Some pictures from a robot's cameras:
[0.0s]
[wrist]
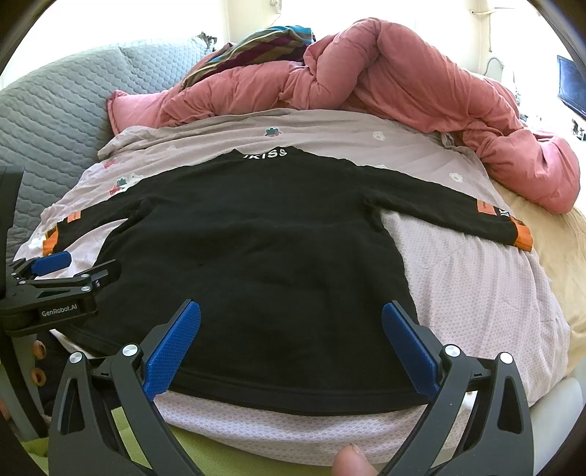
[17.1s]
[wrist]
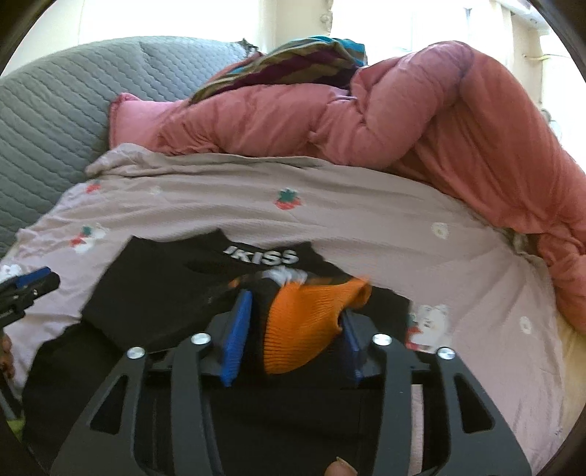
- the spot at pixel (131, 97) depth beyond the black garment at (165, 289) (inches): 14.1
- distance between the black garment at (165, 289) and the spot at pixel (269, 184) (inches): 11.1
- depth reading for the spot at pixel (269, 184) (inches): 17.0
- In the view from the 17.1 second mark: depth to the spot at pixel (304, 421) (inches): 5.5
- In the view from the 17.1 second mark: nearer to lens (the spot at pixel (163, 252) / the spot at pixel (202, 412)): spot at pixel (202, 412)
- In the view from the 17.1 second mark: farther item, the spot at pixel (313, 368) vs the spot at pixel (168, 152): spot at pixel (168, 152)
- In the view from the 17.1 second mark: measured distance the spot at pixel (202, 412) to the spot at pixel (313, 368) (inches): 6.1
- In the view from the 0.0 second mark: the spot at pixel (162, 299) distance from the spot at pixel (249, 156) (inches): 13.8
